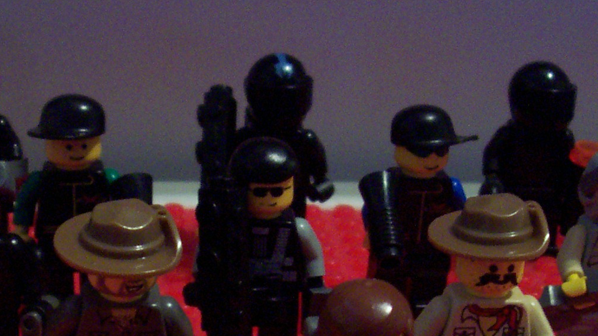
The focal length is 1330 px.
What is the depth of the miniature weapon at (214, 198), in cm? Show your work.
Edge pixels: (220, 85), (205, 309)
Actual size: about 3.6 cm
Size in the image = sqrt((220 - 205)^2 + (309 - 85)^2) = 225 px
Distance = focal length * actual size / size in the image = 1330 * 3.6 / 225 = 21.3 cm
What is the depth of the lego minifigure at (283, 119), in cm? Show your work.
Edge pixels: (267, 54), (301, 216)
Actual size: about 3.5 cm
Size in the image = sqrt((301 - 267)^2 + (216 - 54)^2) = 166 px
Distance = focal length * actual size / size in the image = 1330 * 3.5 / 166 = 28.0 cm
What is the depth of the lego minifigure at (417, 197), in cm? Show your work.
Edge pixels: (431, 105), (391, 283)
Actual size: about 3.5 cm
Size in the image = sqrt((431 - 391)^2 + (283 - 105)^2) = 182 px
Distance = focal length * actual size / size in the image = 1330 * 3.5 / 182 = 25.6 cm
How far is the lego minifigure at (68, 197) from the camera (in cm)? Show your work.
Edge pixels: (84, 94), (48, 290)
Actual size: about 3.7 cm
Size in the image = sqrt((84 - 48)^2 + (290 - 94)^2) = 199 px
Distance = focal length * actual size / size in the image = 1330 * 3.7 / 199 = 24.7 cm
